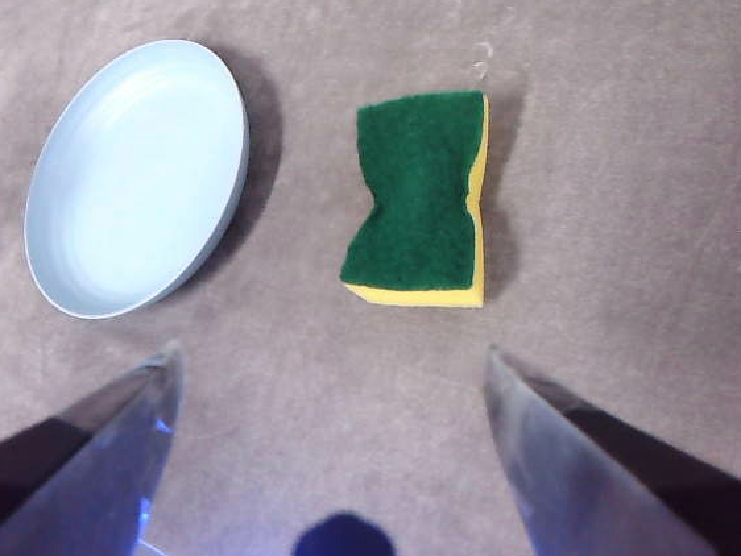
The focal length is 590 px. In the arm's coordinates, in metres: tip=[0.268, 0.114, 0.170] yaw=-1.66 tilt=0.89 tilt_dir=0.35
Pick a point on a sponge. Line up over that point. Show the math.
Sponge: at (417, 249)
Going straight down, the gripper lands at: (496, 434)
Offset right in the image ~ -0.021 m
Offset up in the image ~ 0.079 m
Image right, in the arm's axes = (cos(yaw), sin(yaw)) = (cos(-1.66), sin(-1.66)) = (-0.089, -0.996)
Image up, in the arm's axes = (-sin(yaw), cos(yaw)) = (0.996, -0.089)
Move = offset right * image right + offset up * image up = -0.021 * (-0.089, -0.996) + 0.079 * (0.996, -0.089) = (0.081, 0.014) m
Goal = tip + move = (0.268, 0.114) + (0.081, 0.014) = (0.349, 0.128) m
Distance to move = sqrt(0.081**2 + 0.014**2) = 0.082 m
Already lined up (within 0.02 m)? 0.082 >= 0.02, so no
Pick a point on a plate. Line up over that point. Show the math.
Plate: at (137, 179)
Going straight down, the gripper lands at: (496, 434)
Offset right in the image ~ -0.233 m
Offset up in the image ~ 0.181 m
Image right, in the arm's axes = (cos(yaw), sin(yaw)) = (cos(-1.66), sin(-1.66)) = (-0.089, -0.996)
Image up, in the arm's axes = (-sin(yaw), cos(yaw)) = (0.996, -0.089)
Move = offset right * image right + offset up * image up = -0.233 * (-0.089, -0.996) + 0.181 * (0.996, -0.089) = (0.201, 0.216) m
Goal = tip + move = (0.268, 0.114) + (0.201, 0.216) = (0.469, 0.330) m
Distance to move = sqrt(0.201**2 + 0.216**2) = 0.295 m
Already lined up (within 0.02 m)? 0.295 >= 0.02, so no
